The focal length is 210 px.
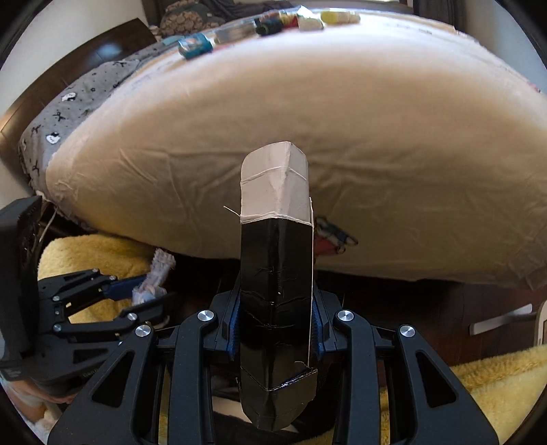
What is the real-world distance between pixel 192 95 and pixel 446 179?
0.19m

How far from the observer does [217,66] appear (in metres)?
0.14

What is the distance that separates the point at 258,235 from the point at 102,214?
327mm

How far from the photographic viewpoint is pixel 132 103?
0.580 ft

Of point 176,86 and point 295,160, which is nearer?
point 295,160

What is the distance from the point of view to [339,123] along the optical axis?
10.8 centimetres

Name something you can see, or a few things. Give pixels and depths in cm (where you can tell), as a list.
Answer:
- rag (154, 280): 16.2 cm
- blue packet (194, 46)
- dark bottle (268, 25)

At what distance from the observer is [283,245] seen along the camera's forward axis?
8.3 cm

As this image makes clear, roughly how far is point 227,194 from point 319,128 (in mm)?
87

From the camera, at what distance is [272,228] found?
83mm

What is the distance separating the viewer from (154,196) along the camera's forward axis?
0.624ft

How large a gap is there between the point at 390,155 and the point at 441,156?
3.4 centimetres

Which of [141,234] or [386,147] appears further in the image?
[141,234]

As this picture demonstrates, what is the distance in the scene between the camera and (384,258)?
18.4cm

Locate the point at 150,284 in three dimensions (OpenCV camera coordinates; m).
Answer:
(-0.107, 0.052, 0.157)

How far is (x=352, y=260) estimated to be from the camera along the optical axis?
0.20 m

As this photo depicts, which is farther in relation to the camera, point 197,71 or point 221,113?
point 197,71

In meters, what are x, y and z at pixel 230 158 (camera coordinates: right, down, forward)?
(-0.029, -0.046, 0.139)
